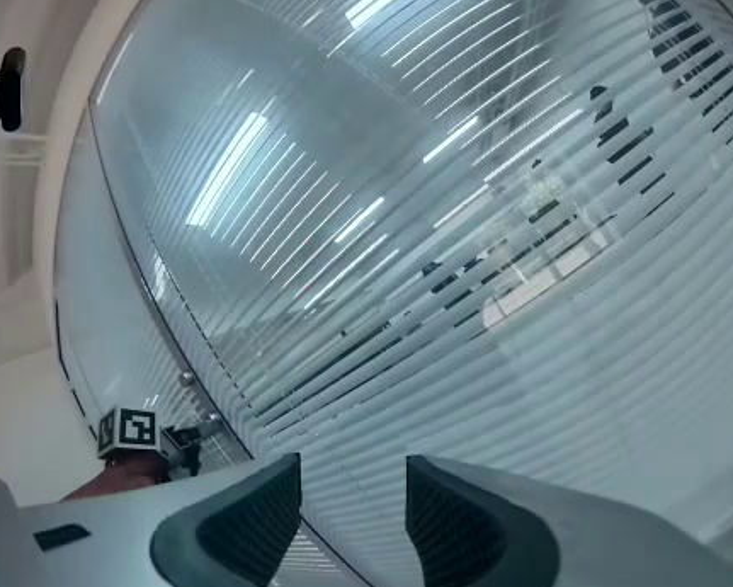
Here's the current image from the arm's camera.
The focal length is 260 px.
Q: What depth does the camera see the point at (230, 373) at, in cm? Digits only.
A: 36.0
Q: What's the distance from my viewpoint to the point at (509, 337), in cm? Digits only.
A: 22.8
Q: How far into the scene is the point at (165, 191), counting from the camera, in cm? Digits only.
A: 37.1
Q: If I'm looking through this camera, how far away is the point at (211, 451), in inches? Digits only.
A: 16.2
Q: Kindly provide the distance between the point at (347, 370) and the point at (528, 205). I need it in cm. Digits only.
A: 25.2
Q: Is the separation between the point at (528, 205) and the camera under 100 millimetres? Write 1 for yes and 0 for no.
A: 0
